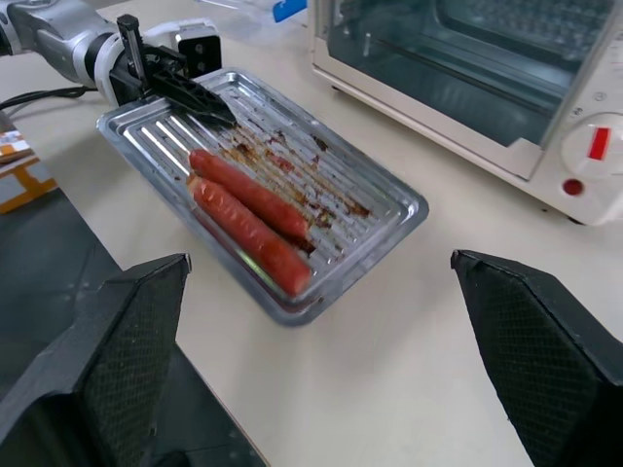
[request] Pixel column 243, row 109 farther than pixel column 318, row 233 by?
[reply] Estimated 71 mm.
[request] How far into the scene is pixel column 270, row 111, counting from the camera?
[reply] Close to 343 mm.
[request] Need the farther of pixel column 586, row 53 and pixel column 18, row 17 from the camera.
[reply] Pixel column 18, row 17 is further.
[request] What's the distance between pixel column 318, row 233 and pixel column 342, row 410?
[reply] The distance is about 112 mm.
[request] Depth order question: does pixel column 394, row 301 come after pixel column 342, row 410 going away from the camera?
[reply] yep
